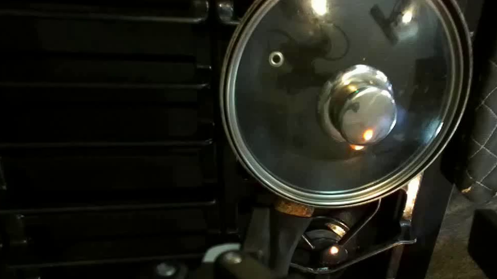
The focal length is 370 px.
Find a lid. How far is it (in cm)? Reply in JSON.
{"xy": [348, 76], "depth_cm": 27.5}
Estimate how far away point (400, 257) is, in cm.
49.5
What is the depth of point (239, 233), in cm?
42.3
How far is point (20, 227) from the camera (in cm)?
37.3
